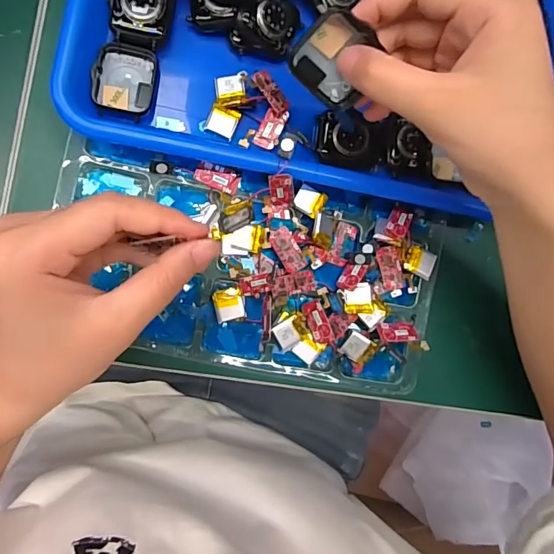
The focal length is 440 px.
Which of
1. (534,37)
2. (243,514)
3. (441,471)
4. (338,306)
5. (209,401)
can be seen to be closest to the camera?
(534,37)

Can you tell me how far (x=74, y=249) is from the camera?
0.161 metres

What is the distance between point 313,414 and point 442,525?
12.13 inches

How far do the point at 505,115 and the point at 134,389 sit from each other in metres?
0.391

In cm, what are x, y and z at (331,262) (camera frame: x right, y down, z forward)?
(3.7, -1.0, 30.9)

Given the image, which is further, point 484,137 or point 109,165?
point 109,165

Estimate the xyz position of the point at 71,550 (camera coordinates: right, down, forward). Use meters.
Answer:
(-0.097, 0.129, 0.209)

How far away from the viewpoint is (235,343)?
0.975ft

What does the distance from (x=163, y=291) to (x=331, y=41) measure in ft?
0.464

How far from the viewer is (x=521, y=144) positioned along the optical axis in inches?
7.57

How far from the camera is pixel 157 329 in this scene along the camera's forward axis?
0.918 ft

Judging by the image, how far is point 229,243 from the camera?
285mm

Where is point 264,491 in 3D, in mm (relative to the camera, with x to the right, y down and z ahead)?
(-9, 139, 294)

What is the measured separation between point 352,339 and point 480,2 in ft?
0.658

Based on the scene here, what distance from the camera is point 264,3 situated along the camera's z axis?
262mm

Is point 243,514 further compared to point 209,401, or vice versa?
point 209,401

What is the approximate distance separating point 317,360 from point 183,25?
23.9 cm

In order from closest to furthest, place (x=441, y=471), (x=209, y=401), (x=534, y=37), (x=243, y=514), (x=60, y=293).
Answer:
(x=60, y=293)
(x=534, y=37)
(x=243, y=514)
(x=209, y=401)
(x=441, y=471)

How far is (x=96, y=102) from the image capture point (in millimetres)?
256

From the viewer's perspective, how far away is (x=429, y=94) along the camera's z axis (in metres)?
0.194

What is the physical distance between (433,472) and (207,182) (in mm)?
561

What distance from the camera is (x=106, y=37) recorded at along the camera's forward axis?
0.841 feet

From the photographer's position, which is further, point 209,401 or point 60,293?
point 209,401
